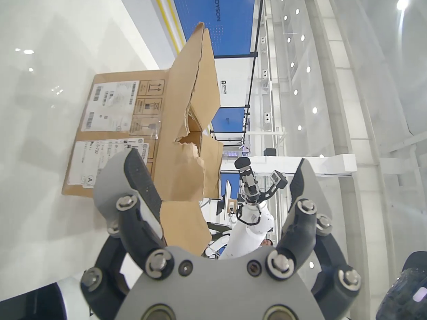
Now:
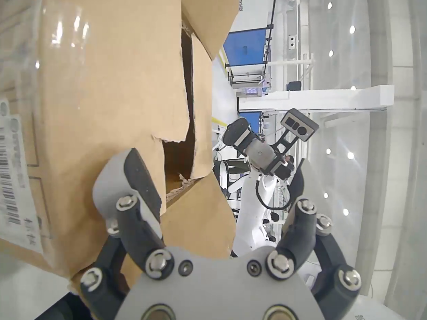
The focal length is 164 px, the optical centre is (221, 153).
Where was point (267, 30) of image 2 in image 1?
[245, 108]
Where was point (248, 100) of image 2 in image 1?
[229, 161]
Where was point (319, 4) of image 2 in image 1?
[288, 91]
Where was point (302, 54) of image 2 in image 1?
[275, 127]
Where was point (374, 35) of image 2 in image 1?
[333, 114]
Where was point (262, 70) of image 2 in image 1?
[242, 138]
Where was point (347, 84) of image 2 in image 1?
[316, 153]
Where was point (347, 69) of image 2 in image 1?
[314, 140]
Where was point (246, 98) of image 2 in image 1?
[228, 160]
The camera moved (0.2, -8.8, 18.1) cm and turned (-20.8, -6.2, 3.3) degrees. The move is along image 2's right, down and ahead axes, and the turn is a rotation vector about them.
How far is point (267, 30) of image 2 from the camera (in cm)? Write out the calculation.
Same point in image 1: (245, 108)
Lens distortion: too large to triangulate
Depth ≈ 299.6 cm
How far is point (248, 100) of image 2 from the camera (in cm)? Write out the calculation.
Same point in image 1: (229, 161)
Lens distortion: small
With the camera's turn undone = (229, 161) rotated by (20.8, 6.2, -3.3) degrees = (247, 98)
Disparity in y = 98 - 100 = -2 px, too small to triangulate
Depth ≈ 680.7 cm
